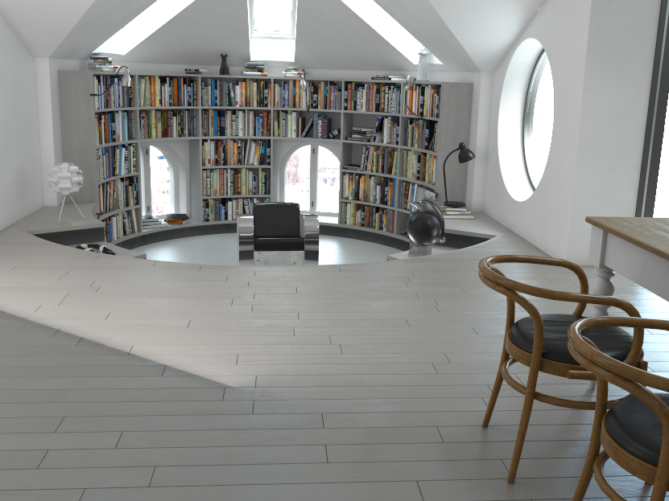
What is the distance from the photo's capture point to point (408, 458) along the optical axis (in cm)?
265

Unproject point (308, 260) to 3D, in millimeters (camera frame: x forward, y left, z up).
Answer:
(7370, 265, -99)

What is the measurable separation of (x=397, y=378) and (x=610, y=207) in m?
2.92

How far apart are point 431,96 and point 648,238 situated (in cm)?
551

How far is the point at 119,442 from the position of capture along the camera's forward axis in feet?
8.92

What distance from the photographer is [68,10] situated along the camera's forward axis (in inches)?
239

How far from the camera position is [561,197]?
5.59m

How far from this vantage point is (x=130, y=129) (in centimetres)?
831

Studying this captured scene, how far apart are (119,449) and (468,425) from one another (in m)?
1.37

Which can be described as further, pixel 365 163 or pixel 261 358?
pixel 365 163

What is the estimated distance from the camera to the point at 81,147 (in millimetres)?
7470

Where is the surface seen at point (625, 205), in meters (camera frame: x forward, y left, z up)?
(5.45, -2.23, 0.35)

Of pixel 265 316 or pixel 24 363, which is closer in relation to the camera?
pixel 24 363

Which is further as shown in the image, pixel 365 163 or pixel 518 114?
pixel 365 163

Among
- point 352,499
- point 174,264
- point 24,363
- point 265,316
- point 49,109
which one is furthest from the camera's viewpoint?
point 49,109

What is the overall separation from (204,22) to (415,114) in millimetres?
2704

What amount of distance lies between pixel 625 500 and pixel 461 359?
5.78ft

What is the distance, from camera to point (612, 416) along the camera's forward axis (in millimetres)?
1971

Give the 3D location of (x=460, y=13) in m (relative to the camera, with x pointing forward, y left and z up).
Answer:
(6.13, -1.09, 2.06)

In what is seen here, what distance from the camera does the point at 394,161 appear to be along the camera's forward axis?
881 centimetres

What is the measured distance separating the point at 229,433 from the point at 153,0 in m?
5.71

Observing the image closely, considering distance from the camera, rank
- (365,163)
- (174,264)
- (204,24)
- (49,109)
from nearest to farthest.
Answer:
(174,264) < (49,109) < (204,24) < (365,163)

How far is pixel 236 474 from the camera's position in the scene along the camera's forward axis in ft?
8.27
